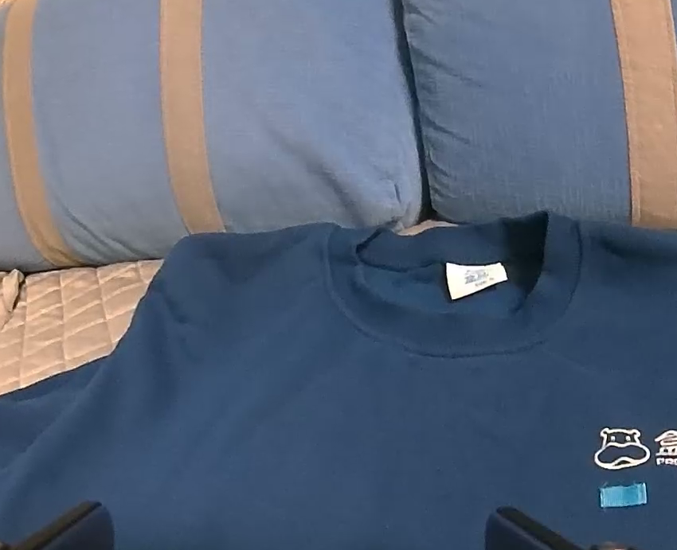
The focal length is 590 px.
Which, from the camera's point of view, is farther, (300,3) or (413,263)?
(300,3)

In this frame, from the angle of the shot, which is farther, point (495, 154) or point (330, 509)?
point (495, 154)

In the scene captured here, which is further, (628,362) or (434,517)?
(628,362)

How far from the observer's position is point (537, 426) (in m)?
0.265

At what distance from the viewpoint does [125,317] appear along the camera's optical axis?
498mm

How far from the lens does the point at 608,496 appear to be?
0.709 feet

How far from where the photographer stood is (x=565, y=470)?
23.7 centimetres

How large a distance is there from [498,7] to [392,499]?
33.8 cm

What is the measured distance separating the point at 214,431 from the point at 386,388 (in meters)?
0.091

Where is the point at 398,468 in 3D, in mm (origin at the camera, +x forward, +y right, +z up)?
(258, 28, -86)

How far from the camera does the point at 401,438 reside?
0.900ft

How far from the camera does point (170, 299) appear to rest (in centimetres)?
38.4

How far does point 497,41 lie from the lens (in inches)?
15.62

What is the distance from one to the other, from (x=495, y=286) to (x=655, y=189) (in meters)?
0.141

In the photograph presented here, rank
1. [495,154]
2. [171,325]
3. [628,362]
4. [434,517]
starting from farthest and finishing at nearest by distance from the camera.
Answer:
[495,154], [171,325], [628,362], [434,517]

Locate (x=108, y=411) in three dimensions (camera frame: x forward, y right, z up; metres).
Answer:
(0.317, -0.130, -0.075)

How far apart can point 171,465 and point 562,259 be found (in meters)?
0.247

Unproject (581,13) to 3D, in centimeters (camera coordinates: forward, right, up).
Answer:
(36.4, 16.7, 18.6)

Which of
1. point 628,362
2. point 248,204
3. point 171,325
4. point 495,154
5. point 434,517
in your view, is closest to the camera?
point 434,517

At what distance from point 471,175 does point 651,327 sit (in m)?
0.188

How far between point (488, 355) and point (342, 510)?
12.6 cm

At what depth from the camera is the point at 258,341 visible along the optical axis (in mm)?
352

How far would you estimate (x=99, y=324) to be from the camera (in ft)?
1.644
